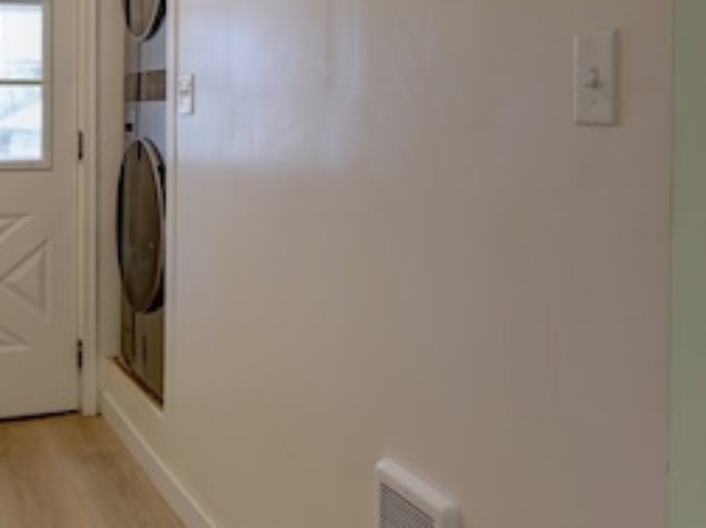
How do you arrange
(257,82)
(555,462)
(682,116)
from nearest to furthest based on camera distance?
(682,116)
(555,462)
(257,82)

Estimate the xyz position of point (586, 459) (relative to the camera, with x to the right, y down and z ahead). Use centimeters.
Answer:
(29, 25, 129)

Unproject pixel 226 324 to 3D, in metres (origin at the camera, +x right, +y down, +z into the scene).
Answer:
(-0.35, 0.16, 2.42)

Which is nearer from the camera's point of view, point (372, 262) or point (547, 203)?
point (547, 203)

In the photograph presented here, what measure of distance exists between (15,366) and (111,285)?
51 centimetres

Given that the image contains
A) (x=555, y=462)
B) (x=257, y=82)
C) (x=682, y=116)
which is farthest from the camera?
(x=257, y=82)

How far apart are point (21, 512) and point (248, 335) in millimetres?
1043

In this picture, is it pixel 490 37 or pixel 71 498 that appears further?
pixel 71 498

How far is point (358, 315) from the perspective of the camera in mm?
1810

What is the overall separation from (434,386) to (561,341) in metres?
0.32

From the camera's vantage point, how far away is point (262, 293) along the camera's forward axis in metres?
2.20

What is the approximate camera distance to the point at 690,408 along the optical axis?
3.87 feet

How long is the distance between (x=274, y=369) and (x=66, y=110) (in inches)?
71.9

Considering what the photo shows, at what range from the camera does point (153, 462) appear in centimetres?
300

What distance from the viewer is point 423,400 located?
1624 millimetres

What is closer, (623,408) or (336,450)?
(623,408)

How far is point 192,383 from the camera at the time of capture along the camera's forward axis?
8.78 feet

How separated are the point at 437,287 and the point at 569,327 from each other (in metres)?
0.31

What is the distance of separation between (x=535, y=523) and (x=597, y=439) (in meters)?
0.19

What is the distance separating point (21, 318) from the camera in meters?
3.46

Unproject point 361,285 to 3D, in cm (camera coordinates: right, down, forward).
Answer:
(1, 4, 180)

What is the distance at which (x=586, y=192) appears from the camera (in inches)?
49.6

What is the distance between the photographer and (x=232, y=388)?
2401 millimetres
